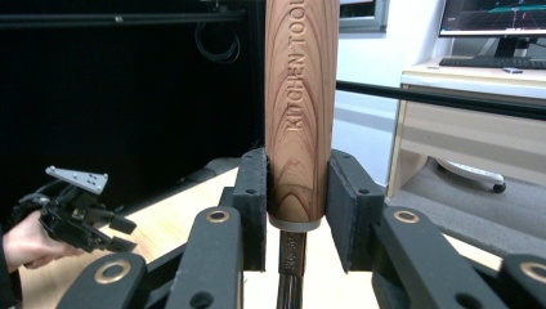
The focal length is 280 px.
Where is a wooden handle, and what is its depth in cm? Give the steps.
Pixel: (301, 21)
Opposite edges: (265, 113), (331, 116)
Span in the image = sqrt((331 - 265)**2 + (116 - 113)**2) = 66 px
Physical span ~ 2.2 cm
Depth = focal length * physical span / span in the image = 280 * 2.2 / 66 = 9.3 cm
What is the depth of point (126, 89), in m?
1.364
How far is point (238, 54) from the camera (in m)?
1.678
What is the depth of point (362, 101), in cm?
157.0
